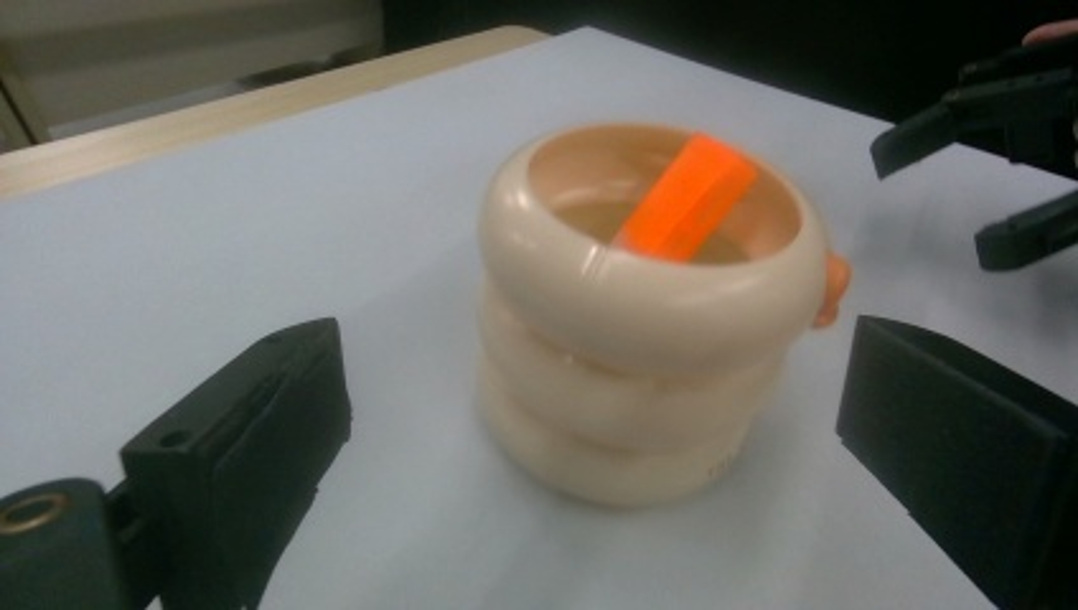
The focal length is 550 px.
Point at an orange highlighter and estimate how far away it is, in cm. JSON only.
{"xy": [708, 176], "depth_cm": 16.7}
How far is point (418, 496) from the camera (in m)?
0.185
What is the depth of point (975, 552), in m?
0.070
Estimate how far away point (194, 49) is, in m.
1.287
